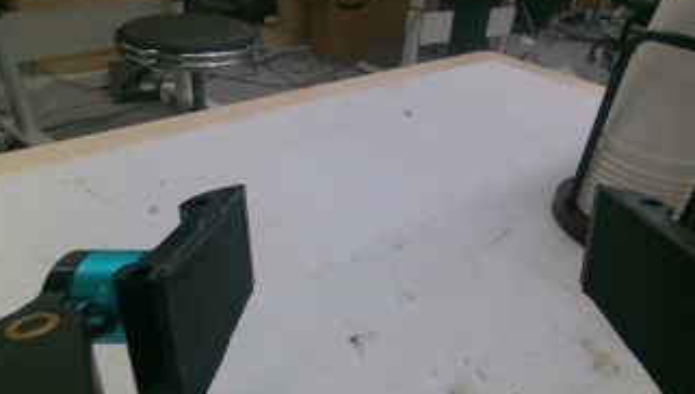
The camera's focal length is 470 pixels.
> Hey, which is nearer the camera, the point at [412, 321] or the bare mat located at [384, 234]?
the point at [412, 321]
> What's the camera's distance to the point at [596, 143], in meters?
0.285 meters
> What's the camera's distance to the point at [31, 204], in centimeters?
29.0 centimeters
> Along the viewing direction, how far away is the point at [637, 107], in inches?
10.2 inches
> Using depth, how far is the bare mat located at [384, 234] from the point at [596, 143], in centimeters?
14.5 centimeters
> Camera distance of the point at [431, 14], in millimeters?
2193 millimeters
